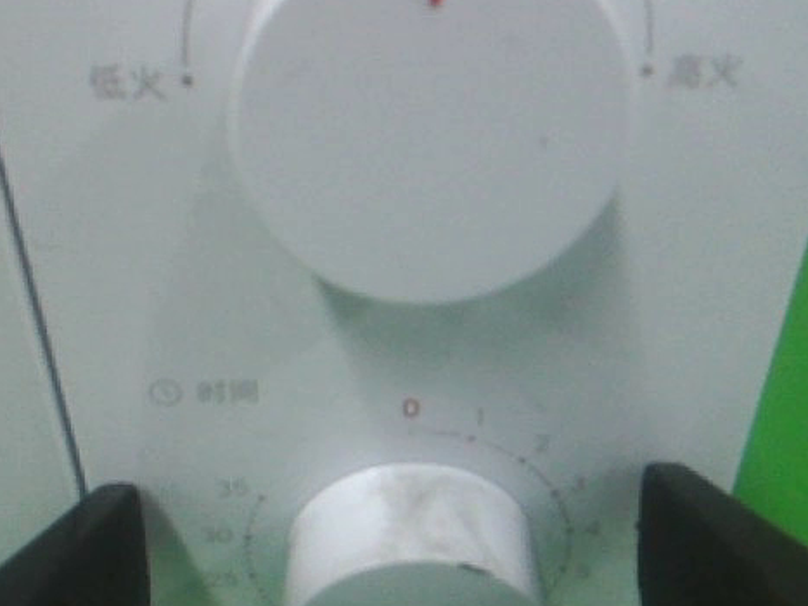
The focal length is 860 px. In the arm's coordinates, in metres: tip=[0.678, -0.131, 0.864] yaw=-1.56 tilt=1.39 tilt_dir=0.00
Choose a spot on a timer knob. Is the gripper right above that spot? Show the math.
Timer knob: at (414, 587)
Where the gripper would land: (383, 532)
Offset right in the image ≈ 0.004 m
Offset up in the image ≈ -0.011 m
Image right, in the arm's axes = (cos(yaw), sin(yaw)) = (cos(-1.56), sin(-1.56)) = (0.011, -1.000)
Image up, in the arm's axes = (-sin(yaw), cos(yaw)) = (1.000, 0.011)
Move = offset right × image right + offset up × image up = 0.004 × (0.011, -1.000) + (-0.011) × (1.000, 0.011) = (-0.011, -0.004) m
Goal = tip + move = (0.678, -0.131) + (-0.011, -0.004) = (0.667, -0.135) m
Length of the move = √((-0.011)² + (-0.004)²) = 0.012 m
Lined up (within 0.02 m)? 0.012 < 0.02, so yes
